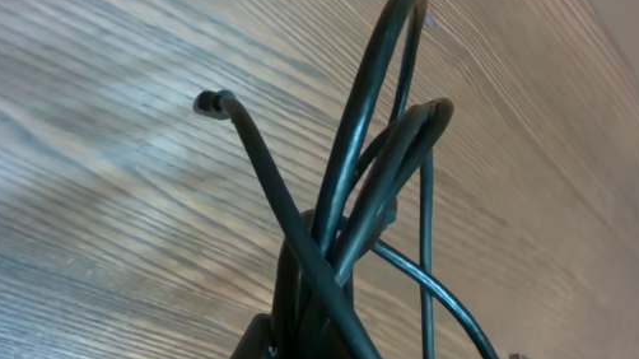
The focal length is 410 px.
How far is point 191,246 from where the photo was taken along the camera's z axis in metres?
0.265

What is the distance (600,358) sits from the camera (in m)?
0.579

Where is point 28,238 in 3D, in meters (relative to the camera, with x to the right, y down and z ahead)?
(-0.159, 0.032, 0.217)

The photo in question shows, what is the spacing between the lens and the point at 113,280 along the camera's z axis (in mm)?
242

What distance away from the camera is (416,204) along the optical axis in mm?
364

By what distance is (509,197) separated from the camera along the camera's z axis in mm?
431

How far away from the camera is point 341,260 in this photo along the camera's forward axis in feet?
0.266

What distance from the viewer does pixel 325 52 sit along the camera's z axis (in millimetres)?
301

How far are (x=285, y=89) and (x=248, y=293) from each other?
145 millimetres

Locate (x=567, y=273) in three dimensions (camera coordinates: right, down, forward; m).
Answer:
(0.298, 0.113, 0.505)

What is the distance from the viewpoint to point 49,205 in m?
0.220

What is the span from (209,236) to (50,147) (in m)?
0.106

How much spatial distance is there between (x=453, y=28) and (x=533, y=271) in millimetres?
285

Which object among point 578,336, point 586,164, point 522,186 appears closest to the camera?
point 522,186

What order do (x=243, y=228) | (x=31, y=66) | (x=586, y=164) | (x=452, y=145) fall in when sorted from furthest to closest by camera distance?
1. (x=586, y=164)
2. (x=452, y=145)
3. (x=243, y=228)
4. (x=31, y=66)

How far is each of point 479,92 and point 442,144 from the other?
6.5cm

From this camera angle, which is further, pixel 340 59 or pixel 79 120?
pixel 340 59

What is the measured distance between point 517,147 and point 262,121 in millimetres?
280

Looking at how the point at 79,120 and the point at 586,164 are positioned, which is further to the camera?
the point at 586,164

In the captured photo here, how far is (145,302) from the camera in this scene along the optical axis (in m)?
0.253

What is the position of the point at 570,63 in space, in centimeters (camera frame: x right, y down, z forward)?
(27.0, -12.5, 45.9)

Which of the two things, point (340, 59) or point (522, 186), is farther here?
point (522, 186)

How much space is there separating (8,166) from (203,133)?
106mm
